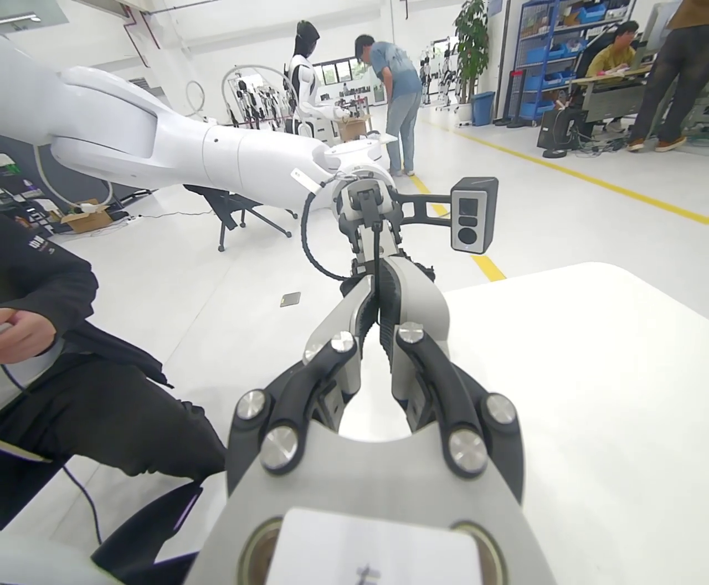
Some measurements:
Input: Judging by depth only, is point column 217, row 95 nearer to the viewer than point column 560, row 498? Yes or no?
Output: No.
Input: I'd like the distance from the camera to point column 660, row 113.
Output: 8.0 ft.
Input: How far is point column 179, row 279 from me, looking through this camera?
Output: 6.7 ft.
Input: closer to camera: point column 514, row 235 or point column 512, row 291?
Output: Point column 512, row 291.
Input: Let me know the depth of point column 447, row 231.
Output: 6.5 ft.
